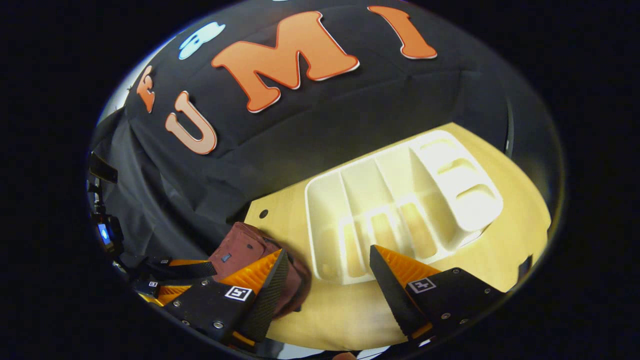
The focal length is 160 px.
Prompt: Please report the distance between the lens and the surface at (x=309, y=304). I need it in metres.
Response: 0.28 metres

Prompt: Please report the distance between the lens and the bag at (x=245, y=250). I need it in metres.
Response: 0.39 metres

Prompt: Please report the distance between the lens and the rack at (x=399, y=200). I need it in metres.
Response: 0.38 metres

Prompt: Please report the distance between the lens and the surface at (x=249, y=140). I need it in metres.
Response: 0.50 metres

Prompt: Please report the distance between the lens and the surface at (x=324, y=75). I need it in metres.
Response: 0.33 metres

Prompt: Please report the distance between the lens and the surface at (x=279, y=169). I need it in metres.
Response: 0.62 metres

